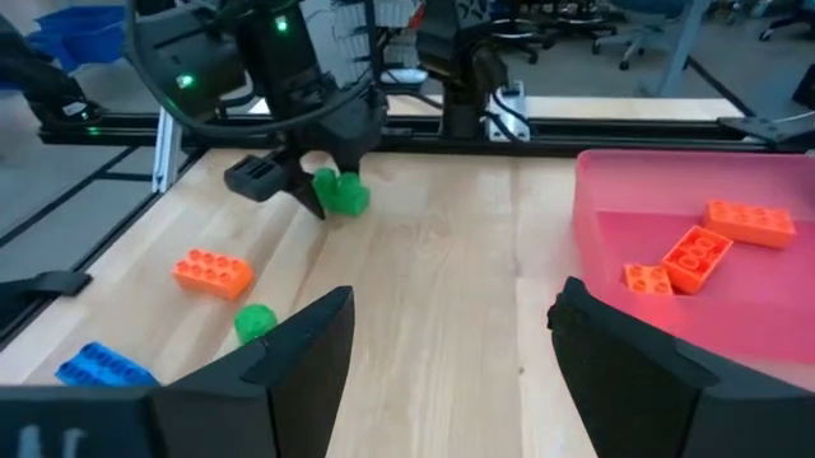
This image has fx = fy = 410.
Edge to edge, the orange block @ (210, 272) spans 35 millimeters.
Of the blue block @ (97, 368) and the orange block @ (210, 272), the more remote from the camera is the orange block.
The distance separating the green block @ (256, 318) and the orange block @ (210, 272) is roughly 94 millimeters.
